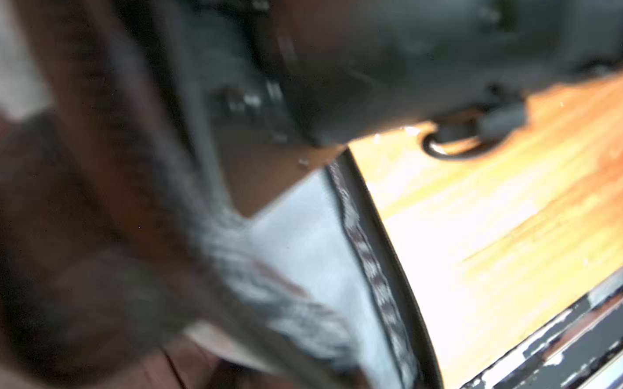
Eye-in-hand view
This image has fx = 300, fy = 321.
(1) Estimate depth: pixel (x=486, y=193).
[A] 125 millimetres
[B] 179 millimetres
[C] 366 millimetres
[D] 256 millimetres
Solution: [D] 256 millimetres
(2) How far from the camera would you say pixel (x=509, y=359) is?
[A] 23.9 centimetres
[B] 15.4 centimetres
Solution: [A] 23.9 centimetres
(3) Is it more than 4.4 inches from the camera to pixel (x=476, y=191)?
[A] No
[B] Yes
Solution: [B] Yes
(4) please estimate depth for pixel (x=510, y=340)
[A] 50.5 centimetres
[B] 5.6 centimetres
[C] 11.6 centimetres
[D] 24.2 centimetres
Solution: [D] 24.2 centimetres
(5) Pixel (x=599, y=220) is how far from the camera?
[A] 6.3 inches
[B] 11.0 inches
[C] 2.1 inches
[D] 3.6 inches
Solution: [B] 11.0 inches
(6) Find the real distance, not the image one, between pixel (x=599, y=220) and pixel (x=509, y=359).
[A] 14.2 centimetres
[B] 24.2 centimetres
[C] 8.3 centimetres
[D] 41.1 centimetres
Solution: [A] 14.2 centimetres
